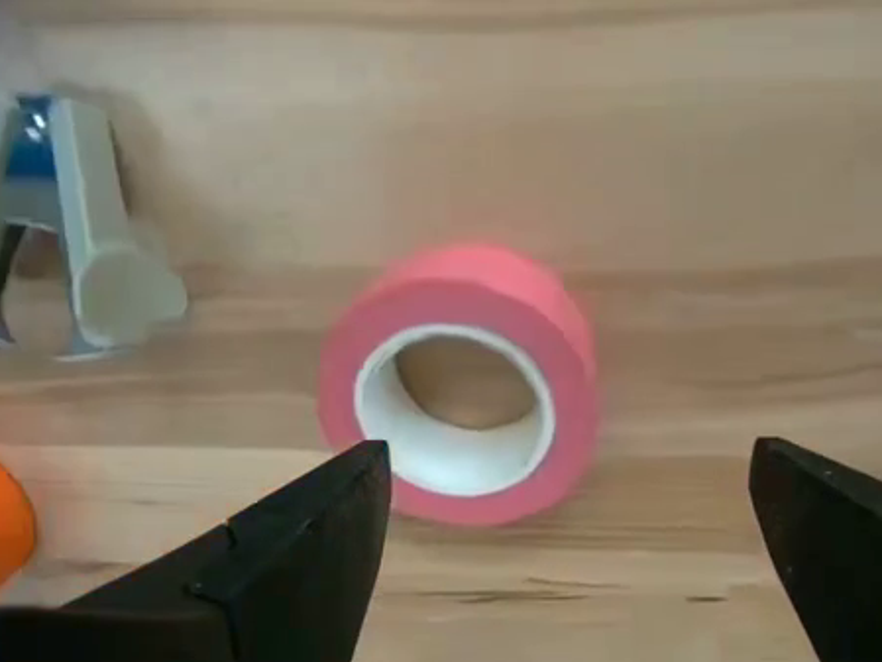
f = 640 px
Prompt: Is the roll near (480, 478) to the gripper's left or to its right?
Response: left

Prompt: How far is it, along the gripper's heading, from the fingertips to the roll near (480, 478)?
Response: 0.05 m

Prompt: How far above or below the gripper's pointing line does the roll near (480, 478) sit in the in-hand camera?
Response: 0.03 m down

